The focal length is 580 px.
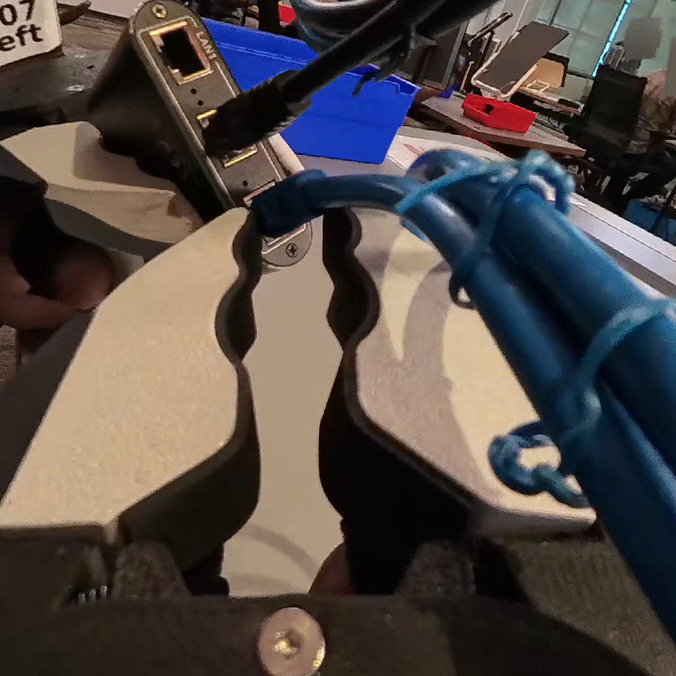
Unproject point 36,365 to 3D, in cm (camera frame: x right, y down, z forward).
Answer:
(-4.4, 0.3, 8.3)

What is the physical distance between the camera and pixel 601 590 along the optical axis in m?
0.064

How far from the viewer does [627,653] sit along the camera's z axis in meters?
0.060

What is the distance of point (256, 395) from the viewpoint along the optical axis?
0.926ft

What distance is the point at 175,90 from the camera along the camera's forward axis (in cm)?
13.9

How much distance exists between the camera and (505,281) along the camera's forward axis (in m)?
0.069

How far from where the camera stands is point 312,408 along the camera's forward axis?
28.6 cm

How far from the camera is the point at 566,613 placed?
62mm

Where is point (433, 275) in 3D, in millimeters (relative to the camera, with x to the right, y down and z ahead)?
(17, -12, 103)

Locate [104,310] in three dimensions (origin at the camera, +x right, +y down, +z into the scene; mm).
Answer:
(-38, -5, 92)

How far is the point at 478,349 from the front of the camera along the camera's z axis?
89mm

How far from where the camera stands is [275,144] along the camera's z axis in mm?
165
